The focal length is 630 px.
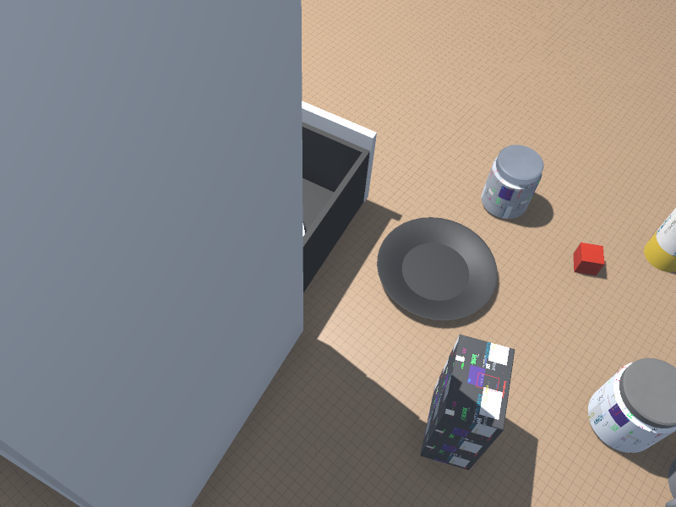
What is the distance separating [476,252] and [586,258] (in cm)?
15.6

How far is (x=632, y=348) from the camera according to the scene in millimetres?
869

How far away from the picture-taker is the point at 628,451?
0.780m

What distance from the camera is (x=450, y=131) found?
1.077m

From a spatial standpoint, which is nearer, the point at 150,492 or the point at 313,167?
the point at 150,492

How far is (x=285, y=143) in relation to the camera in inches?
20.25

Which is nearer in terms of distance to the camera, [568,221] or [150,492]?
[150,492]

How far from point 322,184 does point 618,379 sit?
49.3cm

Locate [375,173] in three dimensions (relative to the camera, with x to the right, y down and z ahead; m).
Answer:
(0.061, -0.129, 1.019)

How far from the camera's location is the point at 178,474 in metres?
0.639

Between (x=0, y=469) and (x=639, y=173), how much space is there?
1025 mm

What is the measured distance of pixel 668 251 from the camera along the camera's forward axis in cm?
90.7

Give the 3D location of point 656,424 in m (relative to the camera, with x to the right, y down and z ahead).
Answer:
(0.358, 0.192, 0.706)

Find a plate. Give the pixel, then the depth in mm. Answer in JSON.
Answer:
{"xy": [437, 269], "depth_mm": 920}

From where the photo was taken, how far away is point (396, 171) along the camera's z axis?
1023mm

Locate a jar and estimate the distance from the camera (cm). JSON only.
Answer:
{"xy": [635, 406], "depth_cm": 71.1}

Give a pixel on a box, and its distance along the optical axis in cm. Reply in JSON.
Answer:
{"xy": [468, 402], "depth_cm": 64.7}

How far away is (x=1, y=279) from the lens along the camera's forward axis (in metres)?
0.283

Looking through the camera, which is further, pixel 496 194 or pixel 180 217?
pixel 496 194

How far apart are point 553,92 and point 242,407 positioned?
795 mm
